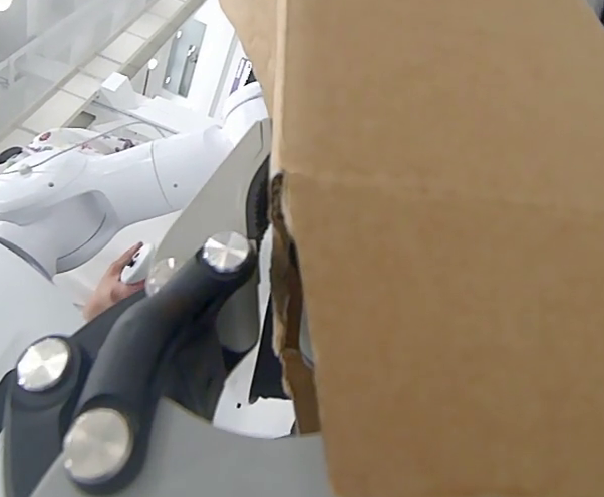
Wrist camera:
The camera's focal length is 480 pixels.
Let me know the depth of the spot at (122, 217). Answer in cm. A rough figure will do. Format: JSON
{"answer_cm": 59}
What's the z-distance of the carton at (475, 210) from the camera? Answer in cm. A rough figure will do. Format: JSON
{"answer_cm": 7}
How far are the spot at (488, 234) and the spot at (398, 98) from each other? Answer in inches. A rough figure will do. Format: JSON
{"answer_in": 1}
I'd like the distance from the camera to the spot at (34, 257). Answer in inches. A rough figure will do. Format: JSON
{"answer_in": 20}
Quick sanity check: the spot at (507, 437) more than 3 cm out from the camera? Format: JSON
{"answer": true}
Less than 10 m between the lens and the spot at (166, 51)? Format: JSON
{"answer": true}
